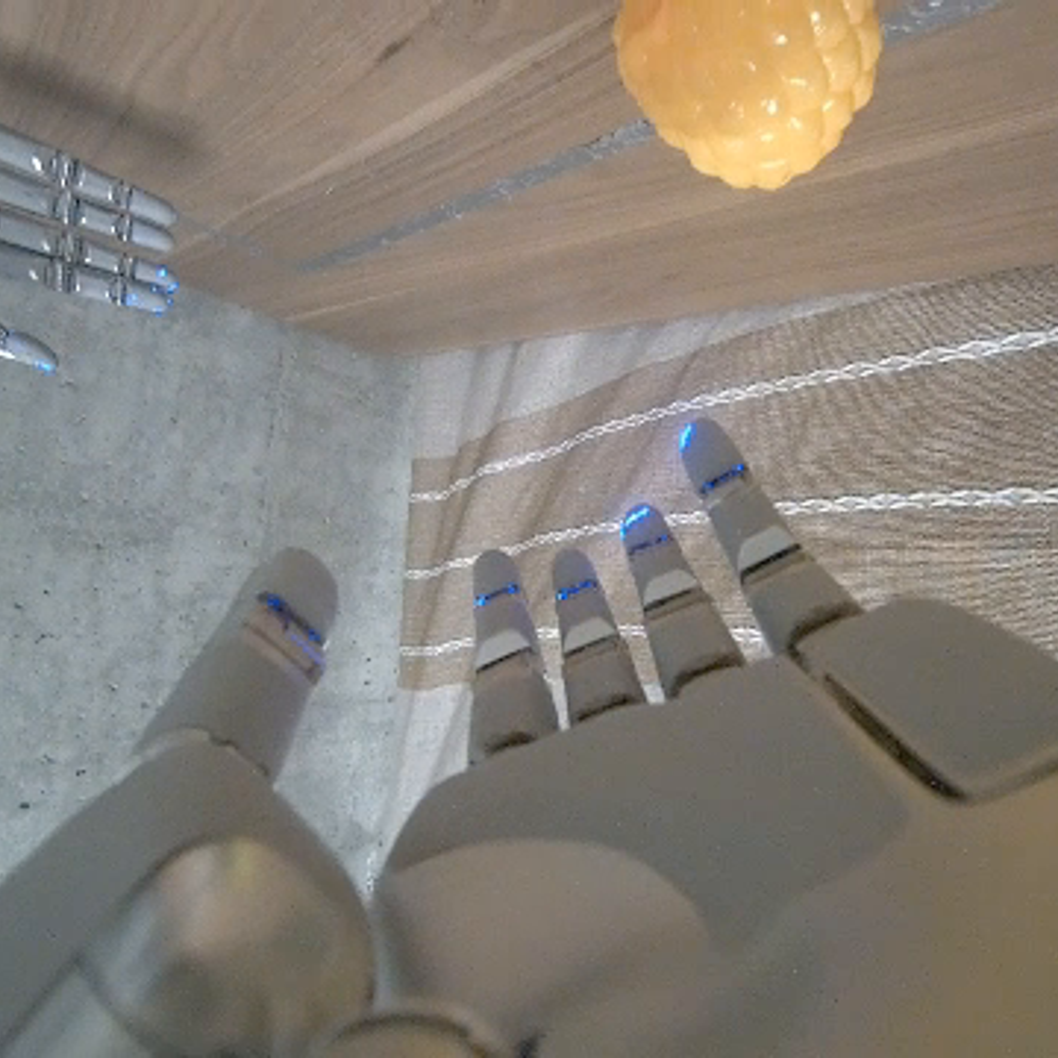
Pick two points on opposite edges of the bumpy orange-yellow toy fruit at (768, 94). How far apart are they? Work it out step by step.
Actual size ≈ 8.8 cm
Opposite edges: (633, 94), (868, 94)
Size in the image = 868 − 633 = 235 px
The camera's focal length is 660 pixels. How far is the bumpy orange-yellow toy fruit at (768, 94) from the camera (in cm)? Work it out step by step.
Depth = focal length × actual size ÷ size in the image = 660 × 8.8 ÷ 235 = 24.7 cm
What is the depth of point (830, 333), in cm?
57.2
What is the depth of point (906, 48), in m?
0.30
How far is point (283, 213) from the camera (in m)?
0.57
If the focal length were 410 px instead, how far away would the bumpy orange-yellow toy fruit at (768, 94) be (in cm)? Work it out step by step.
Depth = focal length × actual size ÷ size in the image = 410 × 8.8 ÷ 235 = 15.4 cm
